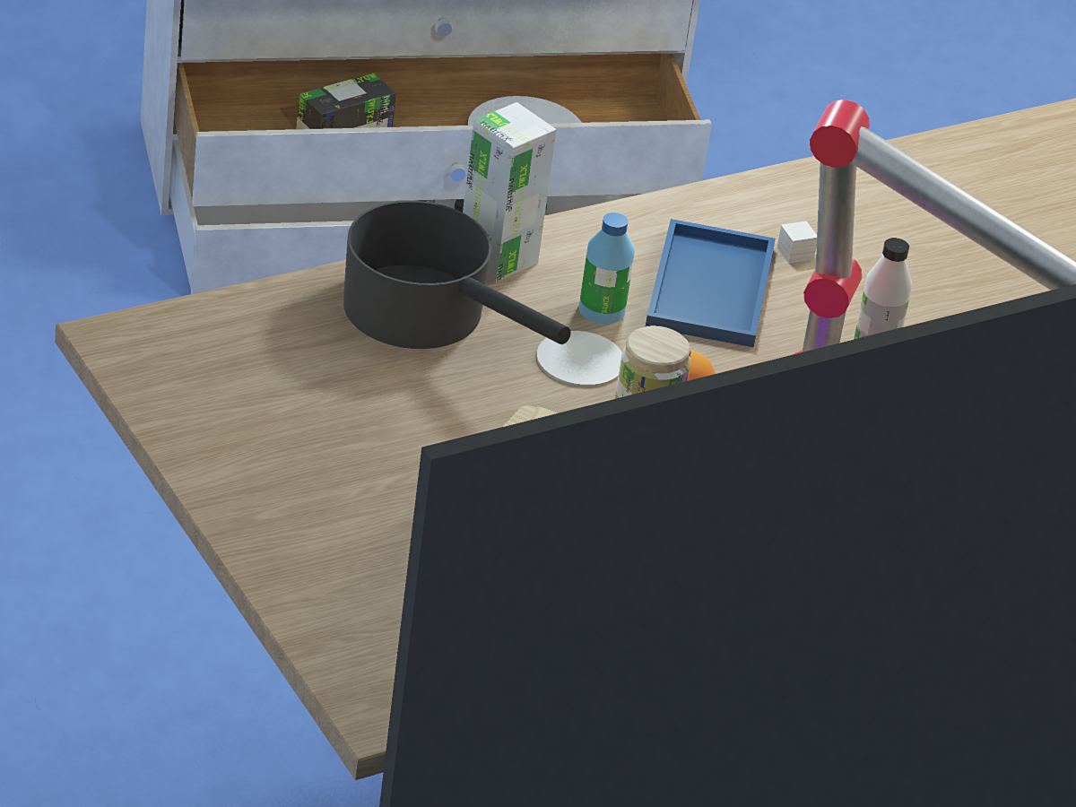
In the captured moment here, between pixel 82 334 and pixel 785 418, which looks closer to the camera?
pixel 785 418

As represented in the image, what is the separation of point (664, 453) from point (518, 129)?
0.88 meters

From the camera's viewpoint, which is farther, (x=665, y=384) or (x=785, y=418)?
(x=665, y=384)

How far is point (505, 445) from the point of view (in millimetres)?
3449

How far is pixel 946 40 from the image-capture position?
6.58m

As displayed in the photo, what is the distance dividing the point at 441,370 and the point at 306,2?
59.93 inches

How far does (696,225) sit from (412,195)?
48.35 inches

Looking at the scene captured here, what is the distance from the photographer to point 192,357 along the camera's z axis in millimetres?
4259

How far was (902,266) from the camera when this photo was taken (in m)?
4.30

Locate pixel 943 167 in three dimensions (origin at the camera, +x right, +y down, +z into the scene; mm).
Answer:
(523, -305, 4754)

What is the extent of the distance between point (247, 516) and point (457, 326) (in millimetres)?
416

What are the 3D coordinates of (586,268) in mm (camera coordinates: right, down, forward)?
(58, -160, 4373)

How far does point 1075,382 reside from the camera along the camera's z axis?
3819 mm

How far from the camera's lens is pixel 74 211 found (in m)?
5.87

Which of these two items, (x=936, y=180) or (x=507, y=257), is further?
(x=507, y=257)

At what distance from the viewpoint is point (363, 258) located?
14.444ft

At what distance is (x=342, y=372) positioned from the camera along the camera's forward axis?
168.04 inches
